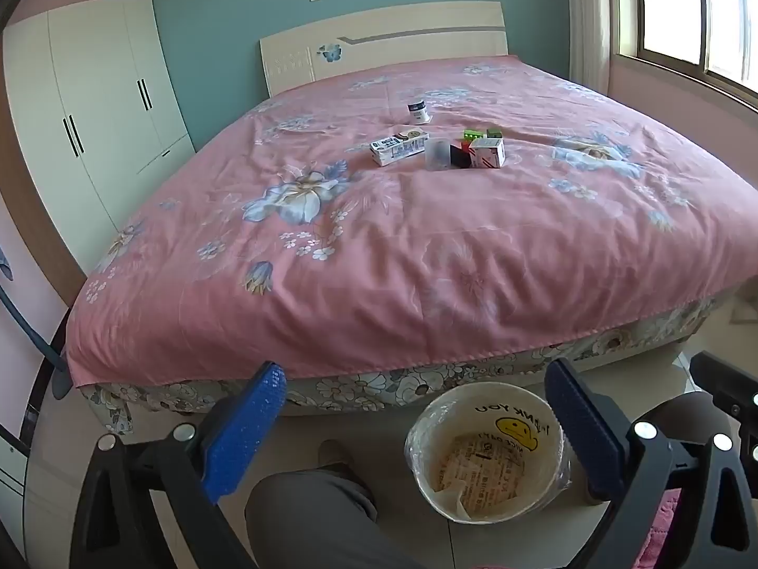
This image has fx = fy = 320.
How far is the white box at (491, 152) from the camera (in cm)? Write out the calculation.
Real size ~ 6.3 cm
Edge pixels: (470, 152), (505, 152)
Apparent size = 505 - 470 = 35 px
Distance from the camera = focal length * real size / apparent size = 320 * 6.3 / 35 = 57.6 cm
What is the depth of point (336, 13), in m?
1.683
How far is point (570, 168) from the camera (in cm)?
51.9
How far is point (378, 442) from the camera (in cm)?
73.6
